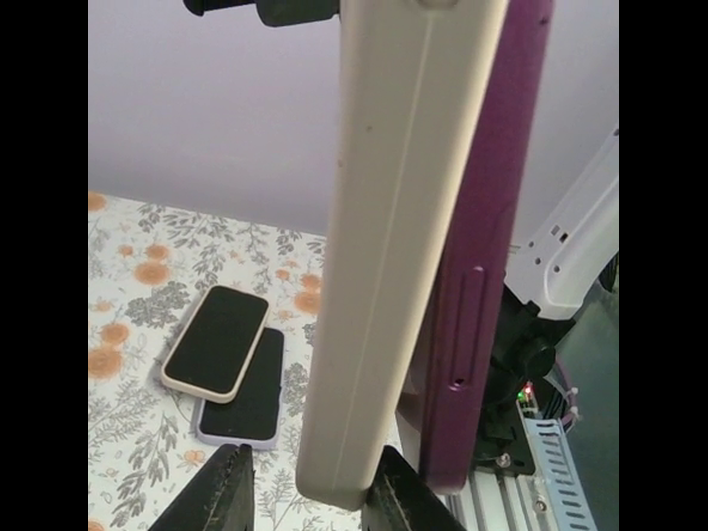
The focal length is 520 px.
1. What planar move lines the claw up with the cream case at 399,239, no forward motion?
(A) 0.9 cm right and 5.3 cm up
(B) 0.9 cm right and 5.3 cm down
A
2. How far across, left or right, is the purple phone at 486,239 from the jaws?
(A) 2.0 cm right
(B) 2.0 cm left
A
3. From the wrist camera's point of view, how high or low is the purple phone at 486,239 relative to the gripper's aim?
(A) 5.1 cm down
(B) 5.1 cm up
B
